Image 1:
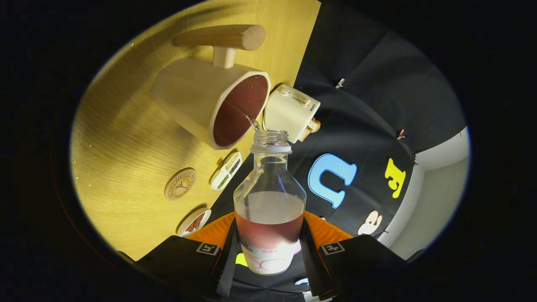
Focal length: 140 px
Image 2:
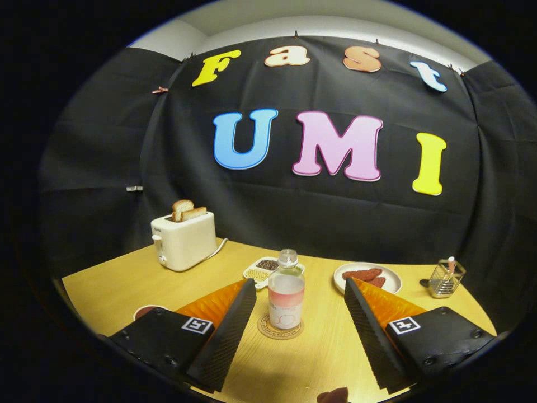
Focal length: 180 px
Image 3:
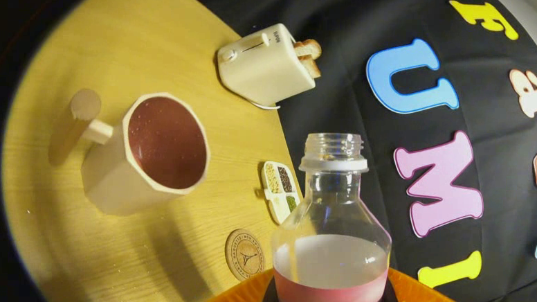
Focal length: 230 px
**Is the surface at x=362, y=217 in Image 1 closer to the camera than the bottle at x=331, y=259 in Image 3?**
no

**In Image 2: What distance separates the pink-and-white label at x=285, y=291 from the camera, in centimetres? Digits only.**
22.3

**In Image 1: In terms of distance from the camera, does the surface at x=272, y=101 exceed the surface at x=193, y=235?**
yes

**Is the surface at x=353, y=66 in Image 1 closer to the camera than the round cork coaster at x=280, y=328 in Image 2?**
no

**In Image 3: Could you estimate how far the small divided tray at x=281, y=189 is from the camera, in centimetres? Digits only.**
45.0

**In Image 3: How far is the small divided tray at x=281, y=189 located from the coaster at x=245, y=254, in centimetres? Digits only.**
19.4

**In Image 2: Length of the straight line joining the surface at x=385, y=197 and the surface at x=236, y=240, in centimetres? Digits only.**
66.8

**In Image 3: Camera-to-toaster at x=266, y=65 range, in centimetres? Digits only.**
40.8

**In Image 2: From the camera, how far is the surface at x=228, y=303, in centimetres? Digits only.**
10.1

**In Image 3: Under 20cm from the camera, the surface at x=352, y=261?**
yes

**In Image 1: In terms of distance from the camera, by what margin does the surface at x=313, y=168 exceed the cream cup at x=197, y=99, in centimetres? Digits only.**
67.7

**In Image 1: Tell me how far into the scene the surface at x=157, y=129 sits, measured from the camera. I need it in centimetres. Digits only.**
12.8

